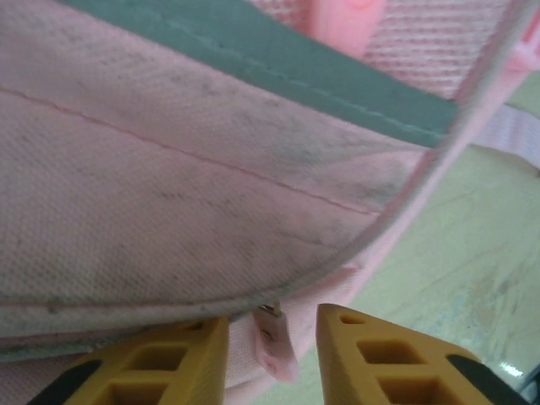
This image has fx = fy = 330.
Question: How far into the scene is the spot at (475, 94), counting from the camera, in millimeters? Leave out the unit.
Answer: 80

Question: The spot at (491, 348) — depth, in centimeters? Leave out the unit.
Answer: 23.8

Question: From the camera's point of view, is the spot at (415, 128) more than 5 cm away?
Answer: Yep

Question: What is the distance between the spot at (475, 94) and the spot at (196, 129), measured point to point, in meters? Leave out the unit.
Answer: 0.068

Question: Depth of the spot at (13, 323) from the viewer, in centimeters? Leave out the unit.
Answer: 6.0

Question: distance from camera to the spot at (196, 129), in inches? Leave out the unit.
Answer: 2.7

